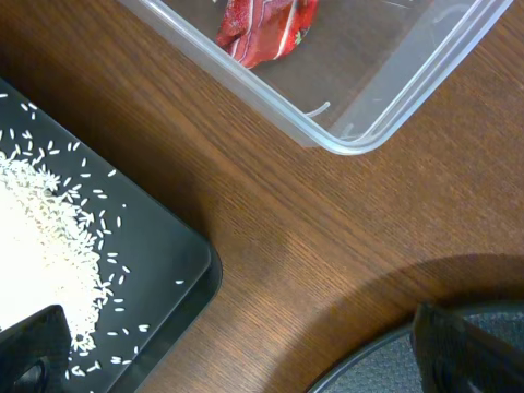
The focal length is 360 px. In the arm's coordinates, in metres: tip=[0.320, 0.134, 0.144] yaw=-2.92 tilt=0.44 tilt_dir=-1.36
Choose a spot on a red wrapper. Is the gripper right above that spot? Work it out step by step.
Red wrapper: at (265, 26)
Spot straight below the gripper: (241, 241)
Offset right in the picture ≈ 0.014 m
Offset up in the picture ≈ 0.136 m
Picture right, in the arm's axes = (cos(yaw), sin(yaw)) = (cos(-2.92), sin(-2.92)) = (-0.976, -0.220)
Picture up, in the arm's axes = (-sin(yaw), cos(yaw)) = (0.220, -0.976)
Move = offset right × picture right + offset up × picture up = 0.014 × (-0.976, -0.220) + 0.136 × (0.220, -0.976) = (0.016, -0.136) m
Target = tip + move = (0.320, 0.134) + (0.016, -0.136) = (0.336, -0.002) m
Distance to move = √(0.016² + (-0.136)²) = 0.137 m
Lined up (within 0.02 m)? 0.137 ≥ 0.02, so no
